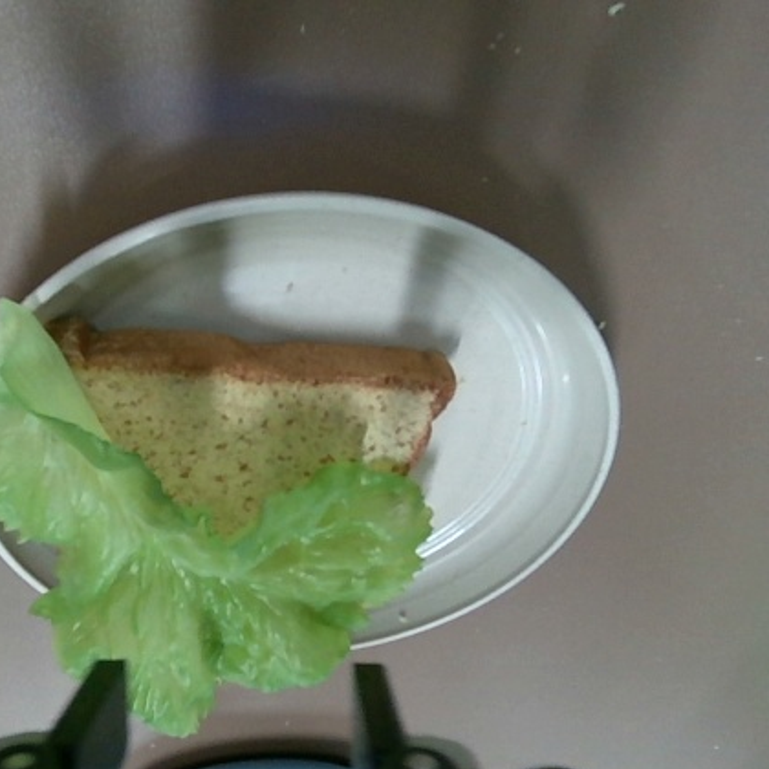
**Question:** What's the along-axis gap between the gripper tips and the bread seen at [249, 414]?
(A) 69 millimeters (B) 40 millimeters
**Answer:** B

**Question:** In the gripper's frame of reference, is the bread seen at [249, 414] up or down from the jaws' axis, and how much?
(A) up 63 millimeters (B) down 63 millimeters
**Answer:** A

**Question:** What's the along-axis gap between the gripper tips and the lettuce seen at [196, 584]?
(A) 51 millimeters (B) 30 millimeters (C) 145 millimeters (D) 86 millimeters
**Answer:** A

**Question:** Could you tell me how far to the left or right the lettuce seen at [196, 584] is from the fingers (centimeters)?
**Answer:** left 1.7 centimeters

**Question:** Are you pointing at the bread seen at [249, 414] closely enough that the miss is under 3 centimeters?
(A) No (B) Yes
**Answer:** A

